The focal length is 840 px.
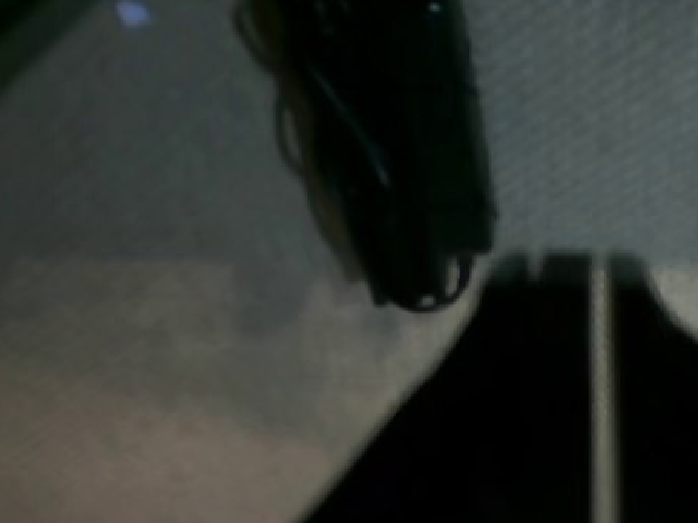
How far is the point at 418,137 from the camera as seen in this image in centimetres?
58.5

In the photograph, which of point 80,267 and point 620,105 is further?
point 80,267

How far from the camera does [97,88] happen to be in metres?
0.679

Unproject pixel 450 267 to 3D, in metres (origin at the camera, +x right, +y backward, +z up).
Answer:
(0.079, -0.666, -0.004)

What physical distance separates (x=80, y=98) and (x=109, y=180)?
0.212ft

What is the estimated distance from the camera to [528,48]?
59.2 cm

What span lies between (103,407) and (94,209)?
225mm

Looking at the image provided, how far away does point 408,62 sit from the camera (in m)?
0.551

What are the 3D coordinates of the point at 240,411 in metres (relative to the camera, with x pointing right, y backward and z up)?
(-0.098, -0.854, -0.145)

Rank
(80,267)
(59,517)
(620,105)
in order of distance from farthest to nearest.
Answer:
(59,517), (80,267), (620,105)

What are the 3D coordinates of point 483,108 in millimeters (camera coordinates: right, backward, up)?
(99, -624, 111)

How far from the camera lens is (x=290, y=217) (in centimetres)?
71.6

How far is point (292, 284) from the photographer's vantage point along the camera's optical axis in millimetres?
755

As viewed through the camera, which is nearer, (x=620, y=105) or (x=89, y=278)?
(x=620, y=105)

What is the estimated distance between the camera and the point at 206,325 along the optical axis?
31.35 inches

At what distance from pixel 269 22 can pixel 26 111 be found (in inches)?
7.65

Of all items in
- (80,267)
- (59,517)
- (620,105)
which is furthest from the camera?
(59,517)

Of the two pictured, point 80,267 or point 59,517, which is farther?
point 59,517

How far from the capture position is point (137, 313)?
2.632 ft

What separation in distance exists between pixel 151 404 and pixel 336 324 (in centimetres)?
21.0

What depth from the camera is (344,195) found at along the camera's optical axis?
628 mm

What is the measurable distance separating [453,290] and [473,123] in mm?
144

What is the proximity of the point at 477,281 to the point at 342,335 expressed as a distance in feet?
0.455
